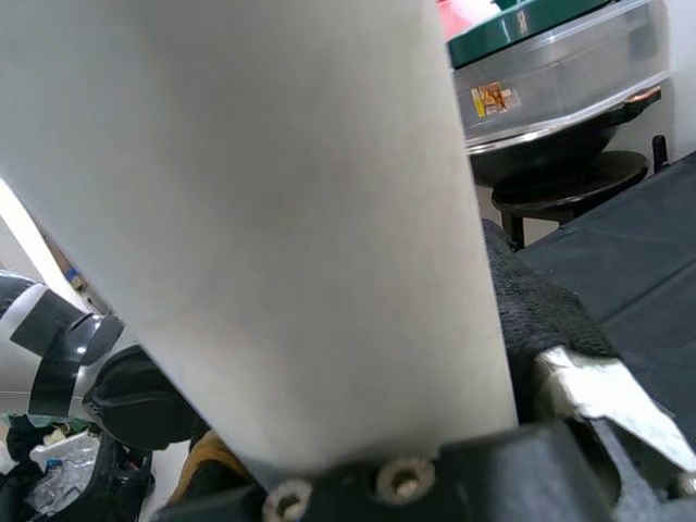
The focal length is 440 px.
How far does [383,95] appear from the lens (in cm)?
4.7

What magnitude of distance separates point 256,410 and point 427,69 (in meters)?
0.050

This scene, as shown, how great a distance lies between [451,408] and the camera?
6.6cm

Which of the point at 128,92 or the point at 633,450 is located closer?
the point at 128,92

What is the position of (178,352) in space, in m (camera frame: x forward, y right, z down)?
(0.061, -0.023, 0.013)

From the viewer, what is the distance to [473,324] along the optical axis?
0.064m

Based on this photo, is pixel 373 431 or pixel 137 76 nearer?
pixel 137 76

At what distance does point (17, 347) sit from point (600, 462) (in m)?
0.289

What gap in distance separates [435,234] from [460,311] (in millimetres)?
13

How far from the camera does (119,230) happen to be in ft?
0.162

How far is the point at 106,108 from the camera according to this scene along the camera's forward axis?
4.2 centimetres

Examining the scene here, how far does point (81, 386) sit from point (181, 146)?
0.867 feet

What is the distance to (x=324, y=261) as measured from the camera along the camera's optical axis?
5.0cm

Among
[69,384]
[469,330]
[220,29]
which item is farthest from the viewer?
[69,384]

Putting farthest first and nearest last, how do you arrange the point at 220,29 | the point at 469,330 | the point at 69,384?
the point at 69,384 → the point at 469,330 → the point at 220,29

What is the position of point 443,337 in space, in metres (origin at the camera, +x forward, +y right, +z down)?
(0.060, 0.013, 0.011)

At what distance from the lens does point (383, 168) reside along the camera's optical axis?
4.9cm

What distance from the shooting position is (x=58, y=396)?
252mm

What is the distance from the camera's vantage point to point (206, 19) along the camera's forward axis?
0.040 metres

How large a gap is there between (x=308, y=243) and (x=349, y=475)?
3.9cm

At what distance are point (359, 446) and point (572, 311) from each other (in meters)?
0.042

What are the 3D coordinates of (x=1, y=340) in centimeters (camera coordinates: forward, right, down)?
(24.3, -19.2, 4.7)
